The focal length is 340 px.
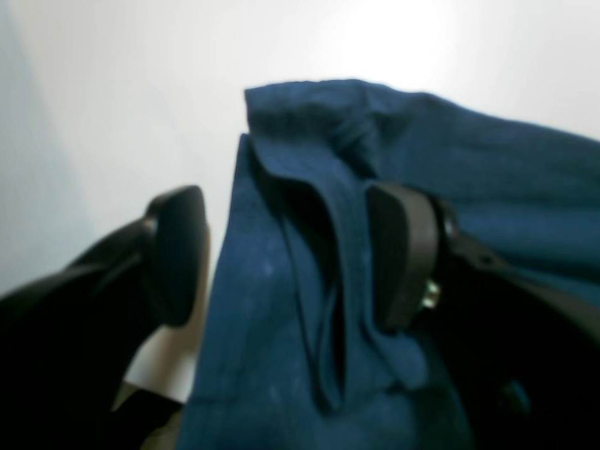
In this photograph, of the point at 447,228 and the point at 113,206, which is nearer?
the point at 447,228

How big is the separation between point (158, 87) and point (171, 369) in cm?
10.7

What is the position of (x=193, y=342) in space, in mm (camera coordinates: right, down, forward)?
(-39, 43, 122)

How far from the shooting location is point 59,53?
133 millimetres

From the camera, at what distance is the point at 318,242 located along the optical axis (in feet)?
0.344

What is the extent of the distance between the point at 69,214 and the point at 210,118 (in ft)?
0.230

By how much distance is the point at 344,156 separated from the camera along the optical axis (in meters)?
0.109

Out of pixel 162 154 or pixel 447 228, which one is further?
pixel 162 154

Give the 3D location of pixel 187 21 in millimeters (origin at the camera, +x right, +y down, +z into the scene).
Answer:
(-42, -75, 125)

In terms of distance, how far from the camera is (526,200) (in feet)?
0.347

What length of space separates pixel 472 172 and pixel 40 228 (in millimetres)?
163

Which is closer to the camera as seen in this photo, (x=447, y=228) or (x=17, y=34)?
(x=447, y=228)

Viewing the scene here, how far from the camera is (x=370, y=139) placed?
0.106 m

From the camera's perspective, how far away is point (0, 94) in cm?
13.7

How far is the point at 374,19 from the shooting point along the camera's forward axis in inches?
4.75

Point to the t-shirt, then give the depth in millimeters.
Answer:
(508, 206), 107 millimeters

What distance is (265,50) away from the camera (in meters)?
0.124

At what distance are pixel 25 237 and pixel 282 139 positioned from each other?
0.380 feet
